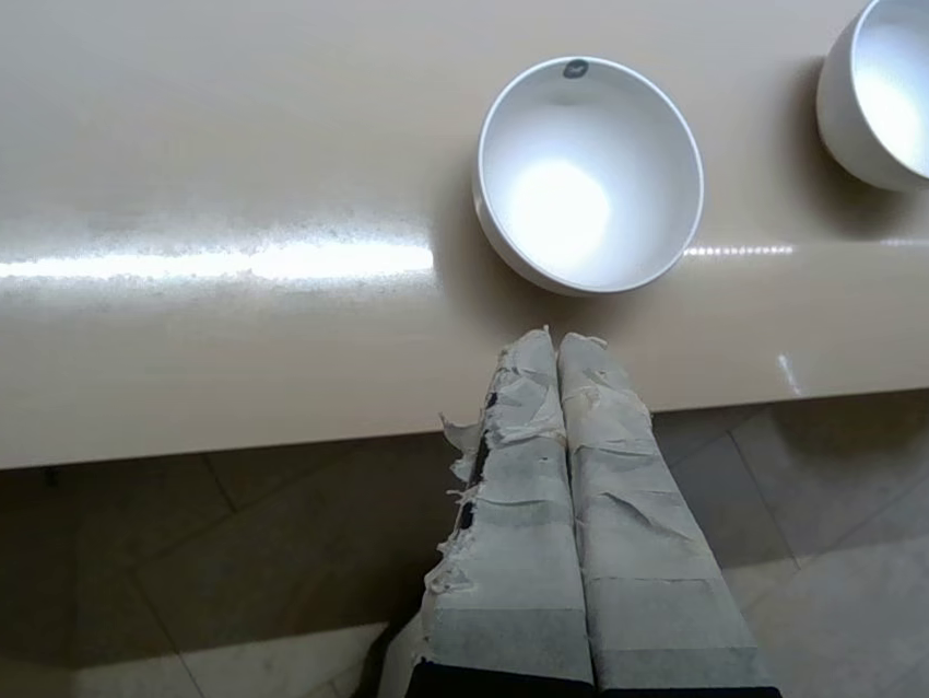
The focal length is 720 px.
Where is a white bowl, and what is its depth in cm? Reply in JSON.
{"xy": [589, 171], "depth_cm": 38.2}
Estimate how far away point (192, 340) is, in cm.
33.9
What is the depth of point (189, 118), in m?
0.345
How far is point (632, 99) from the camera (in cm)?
35.7
